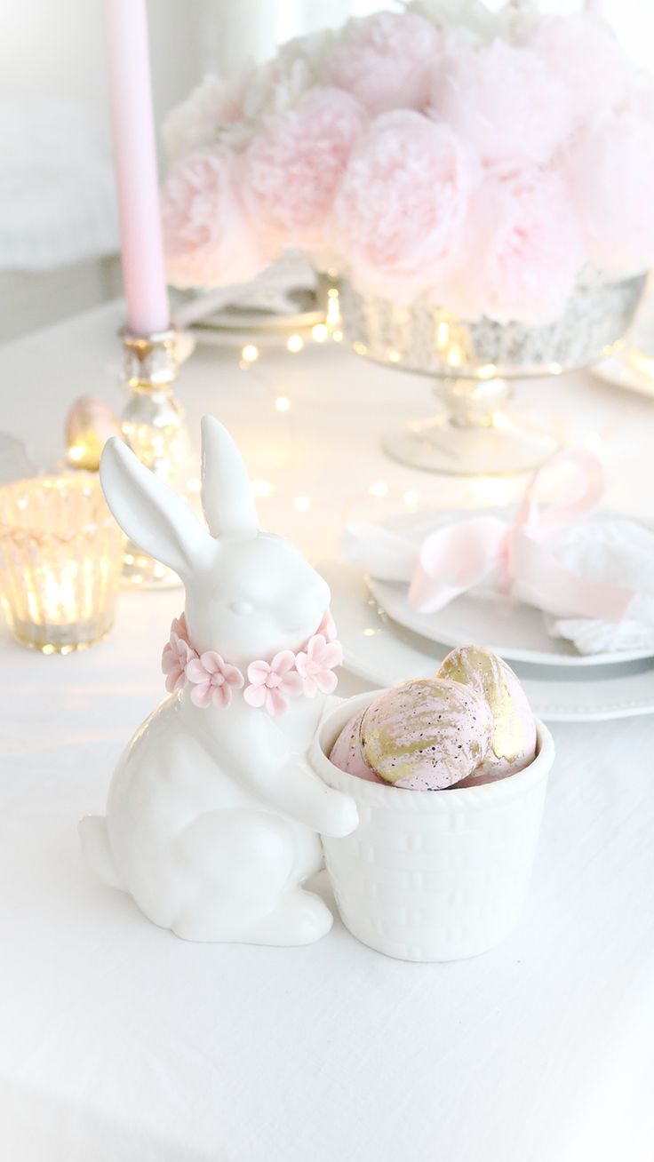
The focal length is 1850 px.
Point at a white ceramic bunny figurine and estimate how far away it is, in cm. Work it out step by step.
Location: (219, 732)
Edge pixels: (211, 416), (229, 936)
Span in pixels = √((229 - 211)² + (936 - 416)²) = 520 px
True span ≈ 21.0 cm
Depth = focal length · true span / span in pixels = 1850 · 21.0 / 520 = 74.7 cm
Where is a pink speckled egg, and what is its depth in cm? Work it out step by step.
Location: (426, 734)
Edge pixels: (360, 746), (491, 720)
Span in pixels = √((491 - 360)² + (746 - 720)²) = 134 px
True span ≈ 5.2 cm
Depth = focal length · true span / span in pixels = 1850 · 5.2 / 134 = 71.8 cm
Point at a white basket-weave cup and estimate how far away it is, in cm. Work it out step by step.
Location: (434, 855)
Edge pixels: (324, 837), (529, 879)
Span in pixels = √((529 - 324)² + (879 - 837)²) = 209 px
True span ≈ 8.3 cm
Depth = focal length · true span / span in pixels = 1850 · 8.3 / 209 = 73.5 cm
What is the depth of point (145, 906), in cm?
76.7
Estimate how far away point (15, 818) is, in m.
0.843
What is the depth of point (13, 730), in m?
0.914
